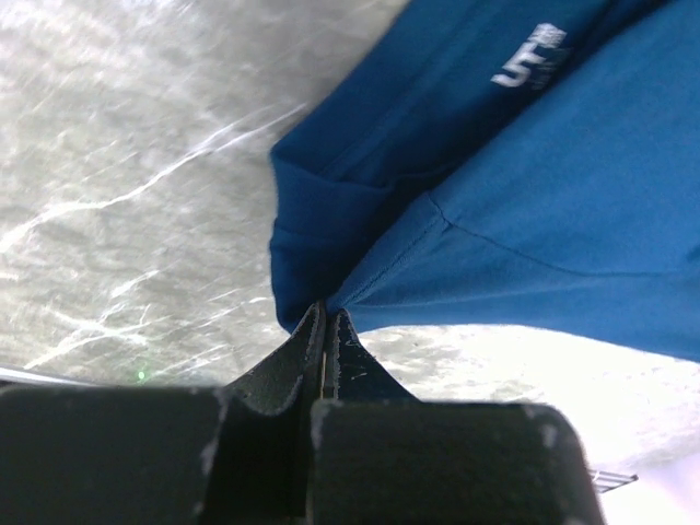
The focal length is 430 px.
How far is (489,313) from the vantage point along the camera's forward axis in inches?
9.70

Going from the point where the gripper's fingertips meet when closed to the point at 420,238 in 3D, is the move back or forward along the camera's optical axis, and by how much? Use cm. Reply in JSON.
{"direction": "forward", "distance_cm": 3.3}

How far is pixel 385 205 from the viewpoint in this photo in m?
0.17

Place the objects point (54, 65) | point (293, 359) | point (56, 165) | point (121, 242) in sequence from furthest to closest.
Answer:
1. point (121, 242)
2. point (56, 165)
3. point (54, 65)
4. point (293, 359)

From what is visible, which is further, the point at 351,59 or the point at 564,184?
the point at 564,184

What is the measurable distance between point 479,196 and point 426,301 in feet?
0.20

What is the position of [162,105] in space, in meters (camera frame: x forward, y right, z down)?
(0.133, -0.058, -0.050)

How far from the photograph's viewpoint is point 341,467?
0.03 meters

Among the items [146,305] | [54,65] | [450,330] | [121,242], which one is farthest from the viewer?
[450,330]

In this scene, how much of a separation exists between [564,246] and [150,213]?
0.19 m

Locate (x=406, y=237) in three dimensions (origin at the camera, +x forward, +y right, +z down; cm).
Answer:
(17.7, 2.4, -1.1)

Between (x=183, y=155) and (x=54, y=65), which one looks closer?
(x=54, y=65)

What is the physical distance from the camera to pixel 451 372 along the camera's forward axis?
1.014 feet

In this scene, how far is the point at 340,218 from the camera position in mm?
171

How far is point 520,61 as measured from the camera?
5.56 inches

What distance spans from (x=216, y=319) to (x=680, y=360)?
1.297 feet

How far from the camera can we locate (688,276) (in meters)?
0.26

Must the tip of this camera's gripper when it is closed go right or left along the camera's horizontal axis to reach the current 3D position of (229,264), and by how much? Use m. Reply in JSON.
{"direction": "left", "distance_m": 0.047}

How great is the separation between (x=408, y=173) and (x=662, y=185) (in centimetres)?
12.6

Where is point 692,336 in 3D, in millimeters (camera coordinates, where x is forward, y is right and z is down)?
(315, 257, 53)

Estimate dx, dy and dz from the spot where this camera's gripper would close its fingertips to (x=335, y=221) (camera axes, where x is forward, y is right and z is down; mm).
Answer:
(23, 1, -35)

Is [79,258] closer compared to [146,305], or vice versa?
[79,258]

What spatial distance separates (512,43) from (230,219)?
118 millimetres

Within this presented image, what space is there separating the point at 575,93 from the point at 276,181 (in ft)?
0.36

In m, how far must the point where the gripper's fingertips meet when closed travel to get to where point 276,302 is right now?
0.06

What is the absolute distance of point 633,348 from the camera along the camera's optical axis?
1.042 ft

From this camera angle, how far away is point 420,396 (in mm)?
331
